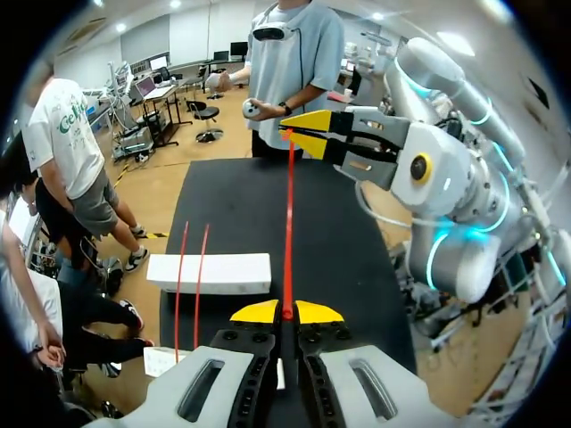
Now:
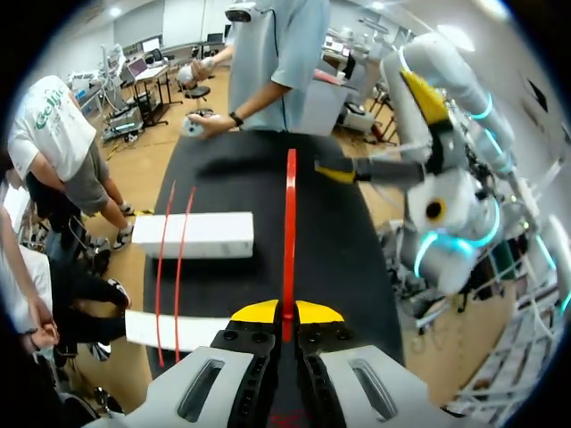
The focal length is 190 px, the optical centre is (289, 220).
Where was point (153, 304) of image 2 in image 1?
[171, 336]
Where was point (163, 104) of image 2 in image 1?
[173, 124]
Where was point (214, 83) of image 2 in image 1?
[223, 103]
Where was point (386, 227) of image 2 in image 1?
[400, 248]
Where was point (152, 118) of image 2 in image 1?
[162, 138]
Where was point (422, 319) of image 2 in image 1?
[437, 339]
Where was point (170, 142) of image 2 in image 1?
[182, 163]
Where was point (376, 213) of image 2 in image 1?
[388, 234]
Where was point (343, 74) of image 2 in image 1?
[350, 91]
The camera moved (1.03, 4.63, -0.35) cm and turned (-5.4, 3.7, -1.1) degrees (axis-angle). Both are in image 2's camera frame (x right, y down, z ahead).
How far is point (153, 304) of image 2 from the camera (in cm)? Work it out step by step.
Same point in image 1: (171, 336)
Lens distortion: too large to triangulate
Depth ≈ 33.9 cm
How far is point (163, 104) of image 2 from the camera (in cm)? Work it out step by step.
Same point in image 1: (173, 124)
Lens distortion: too large to triangulate
Depth ≈ 195.7 cm
